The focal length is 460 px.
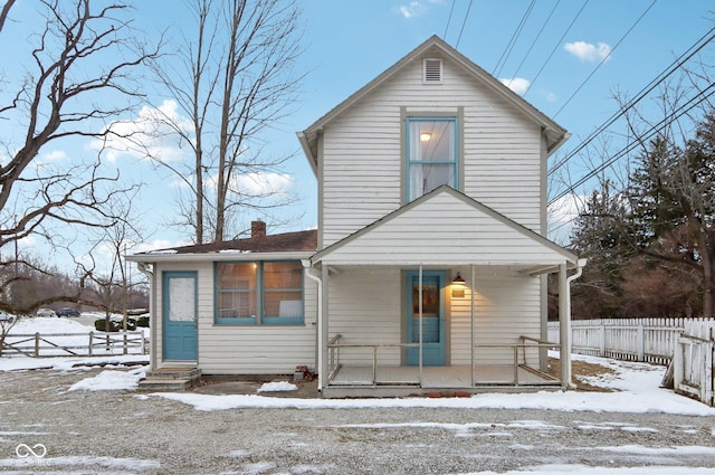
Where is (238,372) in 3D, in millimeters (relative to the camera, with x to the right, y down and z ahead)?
(-2648, 3009, 10172)

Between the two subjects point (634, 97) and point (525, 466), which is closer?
point (525, 466)

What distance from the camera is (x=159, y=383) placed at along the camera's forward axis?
9.23 m

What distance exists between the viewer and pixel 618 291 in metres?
25.4

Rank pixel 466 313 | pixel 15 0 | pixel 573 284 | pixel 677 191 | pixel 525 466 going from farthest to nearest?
pixel 573 284 → pixel 677 191 → pixel 15 0 → pixel 466 313 → pixel 525 466

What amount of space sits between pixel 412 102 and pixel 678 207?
51.2 ft

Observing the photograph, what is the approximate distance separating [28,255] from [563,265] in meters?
25.2

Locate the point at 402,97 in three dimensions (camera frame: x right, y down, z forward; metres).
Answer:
(1.00, -3.08, 10.09)

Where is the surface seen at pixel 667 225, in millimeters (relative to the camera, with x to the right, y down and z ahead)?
(14702, -583, 21672)

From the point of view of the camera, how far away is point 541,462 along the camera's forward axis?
4.80 m

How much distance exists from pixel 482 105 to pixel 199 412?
8.25 m

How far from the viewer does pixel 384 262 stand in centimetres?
790

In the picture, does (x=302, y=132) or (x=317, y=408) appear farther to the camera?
(x=302, y=132)

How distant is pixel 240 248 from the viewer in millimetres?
10664

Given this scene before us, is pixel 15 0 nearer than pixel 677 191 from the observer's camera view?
Yes

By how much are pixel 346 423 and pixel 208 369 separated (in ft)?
16.3

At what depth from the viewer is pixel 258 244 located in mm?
11164

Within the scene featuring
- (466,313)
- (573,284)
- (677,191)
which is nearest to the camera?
(466,313)

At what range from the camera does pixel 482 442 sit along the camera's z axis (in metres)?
5.51

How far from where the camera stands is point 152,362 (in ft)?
33.0

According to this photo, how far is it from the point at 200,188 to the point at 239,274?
9588 millimetres

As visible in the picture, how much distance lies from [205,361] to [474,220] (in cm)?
663

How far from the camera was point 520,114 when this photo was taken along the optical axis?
1009 cm
